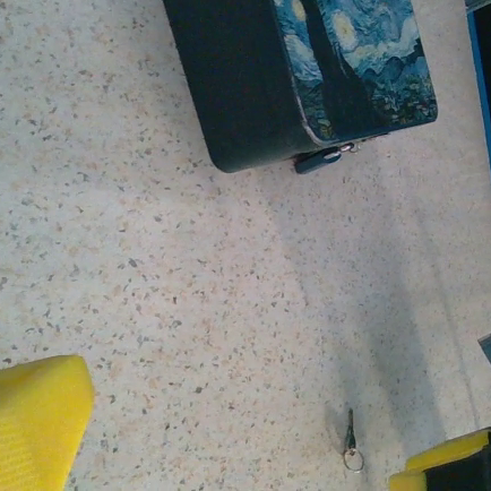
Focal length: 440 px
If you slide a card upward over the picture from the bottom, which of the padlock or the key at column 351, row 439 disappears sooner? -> the key
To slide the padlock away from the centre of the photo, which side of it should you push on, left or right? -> left
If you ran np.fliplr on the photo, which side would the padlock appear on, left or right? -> left
